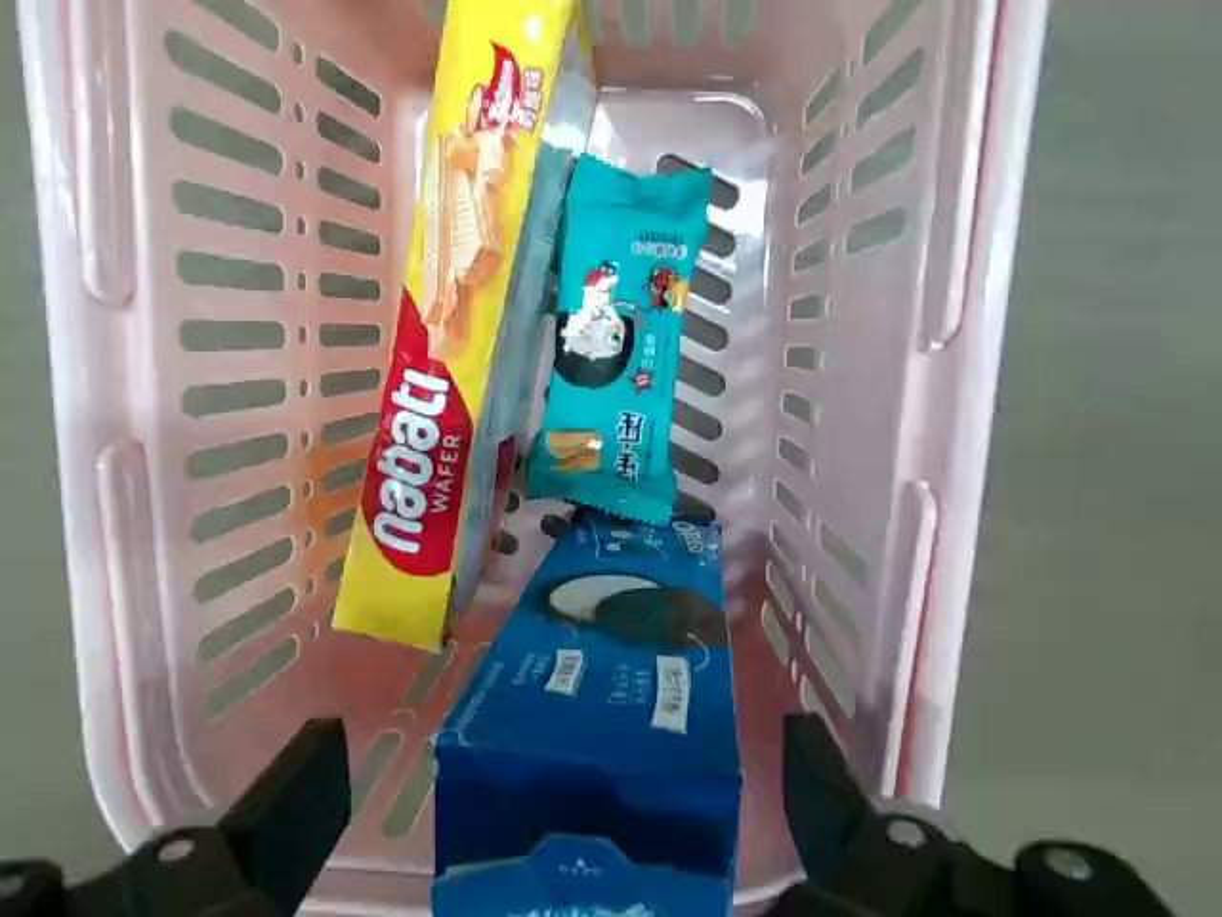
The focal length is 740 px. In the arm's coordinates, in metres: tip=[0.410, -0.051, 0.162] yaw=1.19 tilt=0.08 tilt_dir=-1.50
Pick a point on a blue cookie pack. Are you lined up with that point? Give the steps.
Blue cookie pack: pixel (592, 736)
Spot straight below the gripper: (573, 720)
Offset right in the image ≈ 0.005 m
Offset up in the image ≈ 0.004 m
Image right, in the arm's axes = (cos(yaw), sin(yaw)) = (cos(1.19), sin(1.19)) = (0.372, 0.928)
Image up, in the arm's axes = (-sin(yaw), cos(yaw)) = (-0.928, 0.372)
Move = offset right × image right + offset up × image up = 0.005 × (0.372, 0.928) + 0.004 × (-0.928, 0.372) = (-0.002, 0.006) m
Goal = tip + move = (0.410, -0.051) + (-0.002, 0.006) = (0.408, -0.045) m
Distance to move = √((-0.002)² + 0.006²) = 0.006 m
Lined up (within 0.02 m)? 0.006 < 0.02, so yes
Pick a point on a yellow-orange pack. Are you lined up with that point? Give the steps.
Yellow-orange pack: pixel (449, 363)
Spot straight below the gripper: (573, 720)
Offset right in the image ≈ -0.041 m
Offset up in the image ≈ 0.074 m
Image right, in the arm's axes = (cos(yaw), sin(yaw)) = (cos(1.19), sin(1.19)) = (0.372, 0.928)
Image up, in the arm's axes = (-sin(yaw), cos(yaw)) = (-0.928, 0.372)
Move = offset right × image right + offset up × image up = -0.041 × (0.372, 0.928) + 0.074 × (-0.928, 0.372) = (-0.084, -0.011) m
Goal = tip + move = (0.410, -0.051) + (-0.084, -0.011) = (0.326, -0.062) m
Distance to move = √((-0.084)² + (-0.011)²) = 0.085 m
Lined up (within 0.02 m)? 0.085 ≥ 0.02, so no
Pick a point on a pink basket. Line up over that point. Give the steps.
Pink basket: pixel (86, 383)
Spot straight below the gripper: (573, 720)
Offset right in the image ≈ -0.107 m
Offset up in the image ≈ 0.071 m
Image right, in the arm's axes = (cos(yaw), sin(yaw)) = (cos(1.19), sin(1.19)) = (0.372, 0.928)
Image up, in the arm's axes = (-sin(yaw), cos(yaw)) = (-0.928, 0.372)
Move = offset right × image right + offset up × image up = -0.107 × (0.372, 0.928) + 0.071 × (-0.928, 0.372) = (-0.106, -0.073) m
Goal = tip + move = (0.410, -0.051) + (-0.106, -0.073) = (0.304, -0.124) m
Distance to move = √((-0.106)² + (-0.073)²) = 0.129 m
Lined up before the move (within 0.02 m)? 0.129 ≥ 0.02, so no
